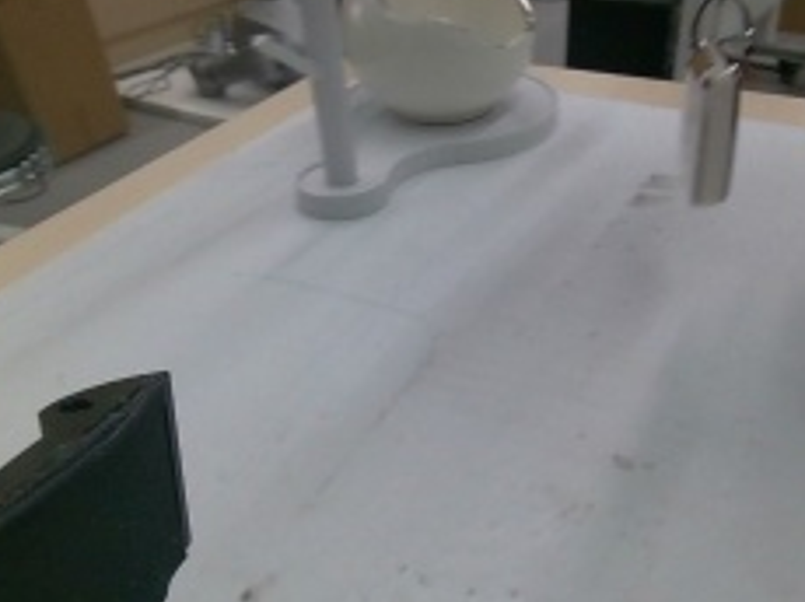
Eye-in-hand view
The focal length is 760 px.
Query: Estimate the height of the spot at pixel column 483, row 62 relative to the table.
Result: It's 6.1 cm up.
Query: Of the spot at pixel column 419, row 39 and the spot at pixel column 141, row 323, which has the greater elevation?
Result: It's the spot at pixel column 419, row 39.
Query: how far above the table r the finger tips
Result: I'd estimate 14.1 cm.
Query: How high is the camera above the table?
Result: It's 21.8 cm up.
